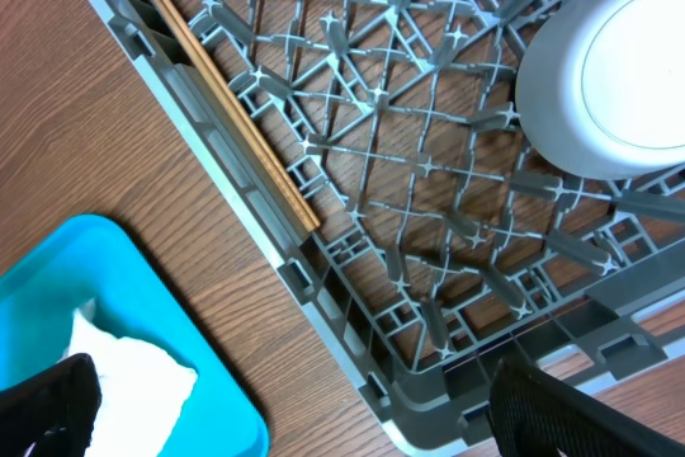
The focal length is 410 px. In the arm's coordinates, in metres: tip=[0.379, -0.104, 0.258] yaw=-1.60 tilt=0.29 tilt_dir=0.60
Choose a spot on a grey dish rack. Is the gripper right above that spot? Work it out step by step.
Grey dish rack: at (419, 380)
Where the gripper would land: (348, 209)
Error right in the image ~ 0.063 m
Error up in the image ~ -0.135 m
Image right, in the arm's axes = (cos(yaw), sin(yaw)) = (cos(-1.60), sin(-1.60)) = (-0.029, -1.000)
Image up, in the arm's axes = (-sin(yaw), cos(yaw)) = (1.000, -0.029)
Move = error right * image right + error up * image up = 0.063 * (-0.029, -1.000) + (-0.135) * (1.000, -0.029) = (-0.137, -0.059) m
Target = tip + move = (0.379, -0.104) + (-0.137, -0.059) = (0.242, -0.163) m
Distance to move = sqrt((-0.137)**2 + (-0.059)**2) = 0.149 m
Lined up (within 0.02 m)? 0.149 >= 0.02, so no
